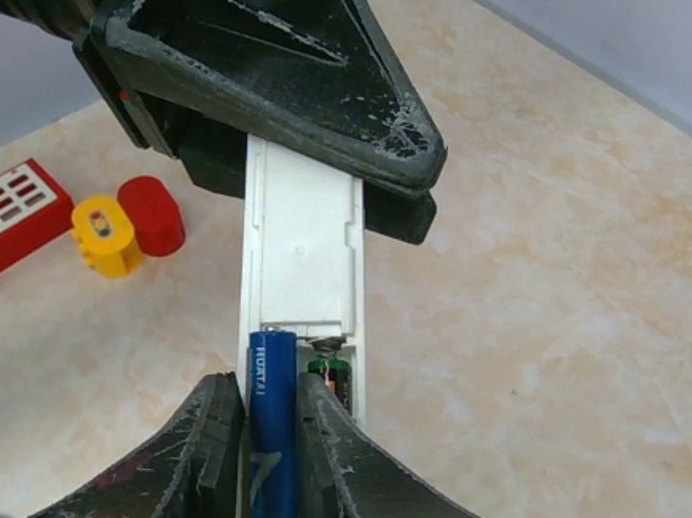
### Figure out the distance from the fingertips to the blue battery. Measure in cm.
2.0 centimeters

